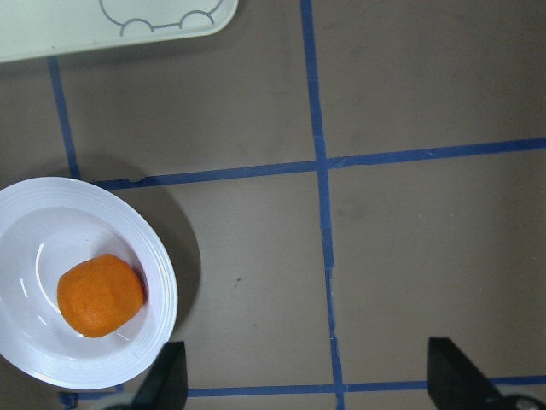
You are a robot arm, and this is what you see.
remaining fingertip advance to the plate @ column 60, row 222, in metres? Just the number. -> 0.237
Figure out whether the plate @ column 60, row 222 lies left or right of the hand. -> left
